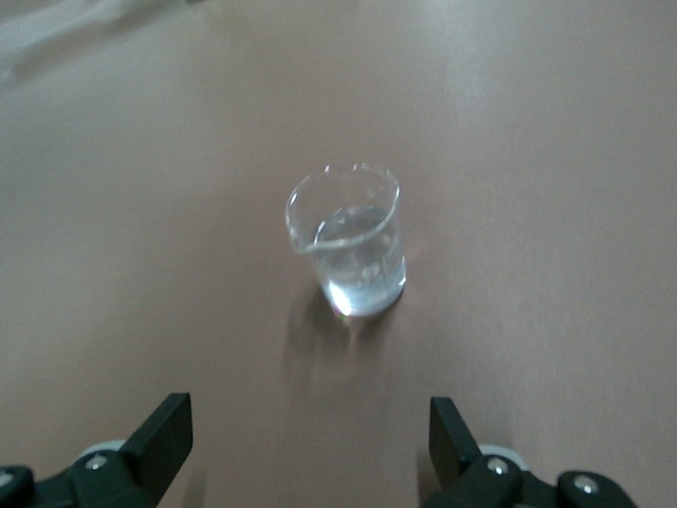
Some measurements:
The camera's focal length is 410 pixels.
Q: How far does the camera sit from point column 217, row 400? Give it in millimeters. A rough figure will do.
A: Approx. 192 mm.
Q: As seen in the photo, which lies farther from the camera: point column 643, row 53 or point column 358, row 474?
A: Point column 643, row 53.
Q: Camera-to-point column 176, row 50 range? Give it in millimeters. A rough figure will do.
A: Approx. 453 mm.
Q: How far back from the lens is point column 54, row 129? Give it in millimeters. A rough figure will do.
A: Approx. 398 mm.
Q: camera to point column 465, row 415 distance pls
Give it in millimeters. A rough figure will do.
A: Approx. 165 mm.
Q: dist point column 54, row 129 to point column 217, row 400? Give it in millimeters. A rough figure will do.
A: Approx. 360 mm.
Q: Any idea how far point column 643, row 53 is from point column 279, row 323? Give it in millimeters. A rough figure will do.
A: Approx. 304 mm.
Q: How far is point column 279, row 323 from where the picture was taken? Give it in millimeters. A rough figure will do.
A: Approx. 210 mm.
